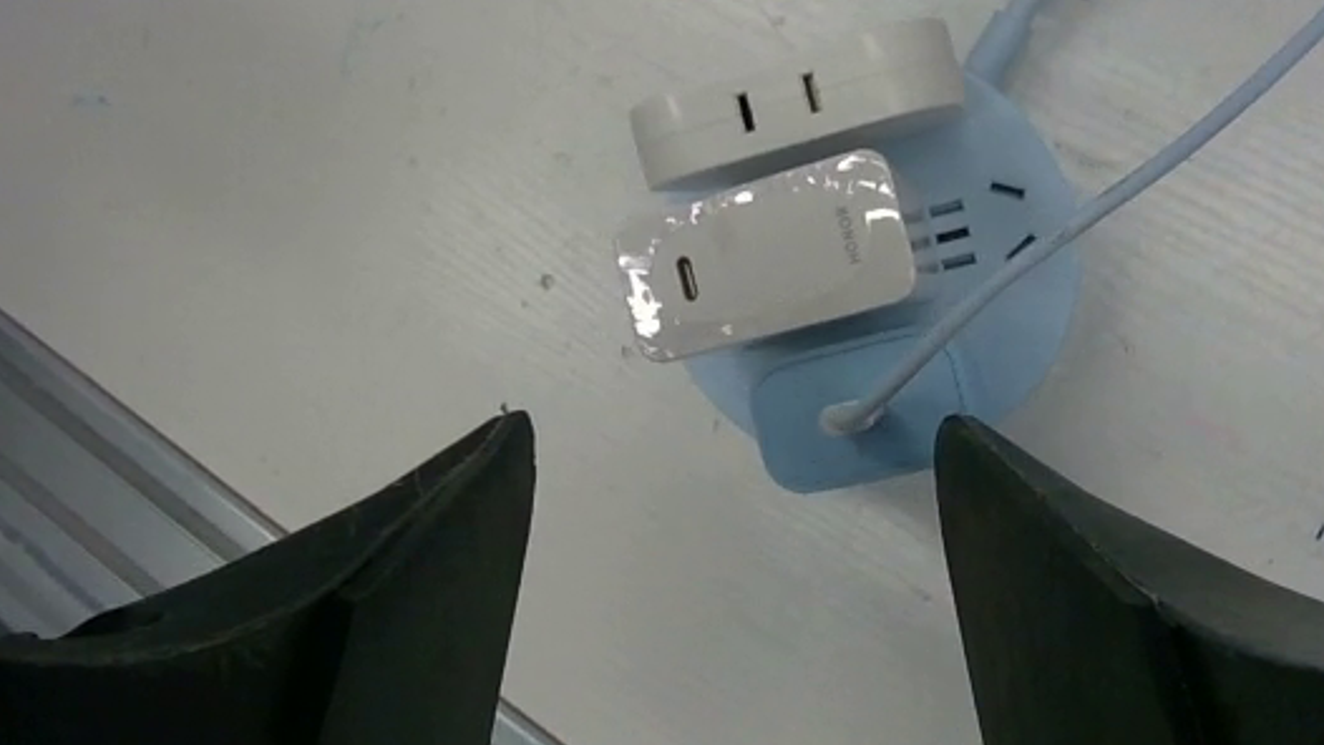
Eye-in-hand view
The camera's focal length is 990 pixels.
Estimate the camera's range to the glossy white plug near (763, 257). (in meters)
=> Roughly 0.181 meters.
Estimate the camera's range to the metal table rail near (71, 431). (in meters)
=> Roughly 0.333 meters.
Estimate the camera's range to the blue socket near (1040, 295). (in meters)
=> Roughly 0.227 meters.
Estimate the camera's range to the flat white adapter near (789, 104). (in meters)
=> Roughly 0.179 meters.
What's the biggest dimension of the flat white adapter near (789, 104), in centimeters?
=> Roughly 6.1 centimeters.
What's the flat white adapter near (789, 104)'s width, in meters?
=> Roughly 0.016 meters.
